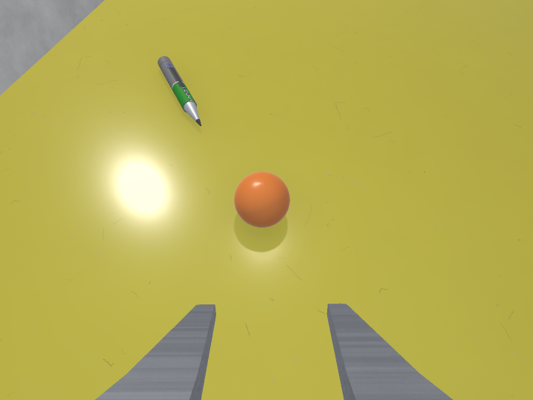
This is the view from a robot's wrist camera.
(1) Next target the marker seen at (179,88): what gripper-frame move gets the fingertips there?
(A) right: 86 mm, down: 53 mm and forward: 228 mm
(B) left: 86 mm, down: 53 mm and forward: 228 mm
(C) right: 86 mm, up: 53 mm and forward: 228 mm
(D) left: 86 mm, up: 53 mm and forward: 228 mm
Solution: D
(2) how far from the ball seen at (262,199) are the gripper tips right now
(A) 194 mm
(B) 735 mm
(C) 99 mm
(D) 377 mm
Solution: C
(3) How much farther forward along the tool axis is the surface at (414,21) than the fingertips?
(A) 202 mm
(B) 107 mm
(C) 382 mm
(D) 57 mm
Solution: C
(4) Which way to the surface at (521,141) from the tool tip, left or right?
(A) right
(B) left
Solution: A
